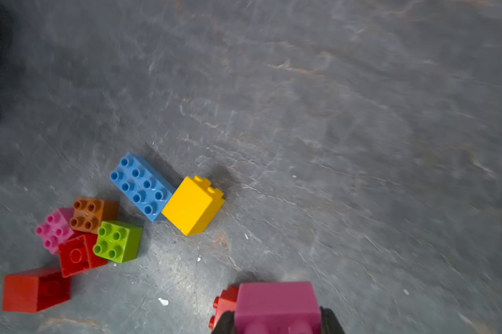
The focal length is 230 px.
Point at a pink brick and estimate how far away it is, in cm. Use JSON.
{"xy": [53, 230], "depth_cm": 22.8}
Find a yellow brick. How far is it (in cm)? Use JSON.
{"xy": [191, 209], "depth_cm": 19.7}
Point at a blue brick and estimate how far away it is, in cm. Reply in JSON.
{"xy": [134, 177], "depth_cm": 21.5}
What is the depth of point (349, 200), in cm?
21.1
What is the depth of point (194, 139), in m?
0.23
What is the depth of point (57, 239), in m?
0.23
